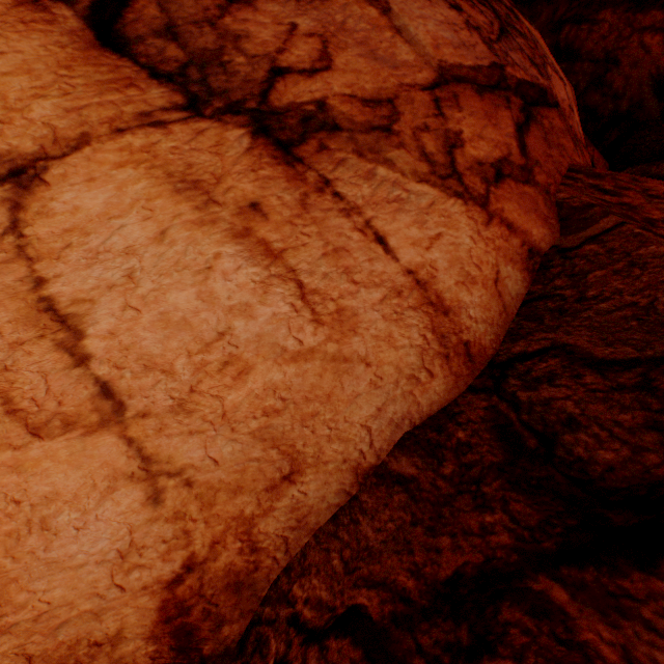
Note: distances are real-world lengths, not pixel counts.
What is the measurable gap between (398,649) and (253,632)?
1.31m

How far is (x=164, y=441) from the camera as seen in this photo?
6.61 feet

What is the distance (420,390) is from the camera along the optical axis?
2.31 metres

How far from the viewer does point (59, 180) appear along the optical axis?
6.63 ft

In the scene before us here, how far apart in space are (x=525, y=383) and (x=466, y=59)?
3063 millimetres

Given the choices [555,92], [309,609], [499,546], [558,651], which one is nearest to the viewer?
[558,651]

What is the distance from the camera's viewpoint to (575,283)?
2500 millimetres

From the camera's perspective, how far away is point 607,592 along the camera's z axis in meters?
1.15

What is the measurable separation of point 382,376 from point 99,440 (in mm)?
1760

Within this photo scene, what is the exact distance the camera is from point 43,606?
6.34ft

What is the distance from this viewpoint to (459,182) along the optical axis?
102 inches

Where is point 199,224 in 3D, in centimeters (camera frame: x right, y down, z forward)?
(-85, -69, 213)

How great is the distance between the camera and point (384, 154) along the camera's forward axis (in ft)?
8.14

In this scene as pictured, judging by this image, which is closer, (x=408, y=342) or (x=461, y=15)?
(x=408, y=342)

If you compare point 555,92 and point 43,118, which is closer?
point 43,118

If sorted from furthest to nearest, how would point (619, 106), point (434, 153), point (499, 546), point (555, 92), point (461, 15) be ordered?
point (619, 106)
point (555, 92)
point (461, 15)
point (434, 153)
point (499, 546)

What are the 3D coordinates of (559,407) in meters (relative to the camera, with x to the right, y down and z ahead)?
(1.34, 0.44, 1.95)

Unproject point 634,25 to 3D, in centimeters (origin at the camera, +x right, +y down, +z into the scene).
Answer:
(722, -732, 792)

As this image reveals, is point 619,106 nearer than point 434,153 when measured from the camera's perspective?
No

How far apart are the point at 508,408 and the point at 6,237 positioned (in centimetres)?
321

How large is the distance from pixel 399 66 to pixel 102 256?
2774 millimetres

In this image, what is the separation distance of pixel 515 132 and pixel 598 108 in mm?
10197

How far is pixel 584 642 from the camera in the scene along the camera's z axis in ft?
3.58
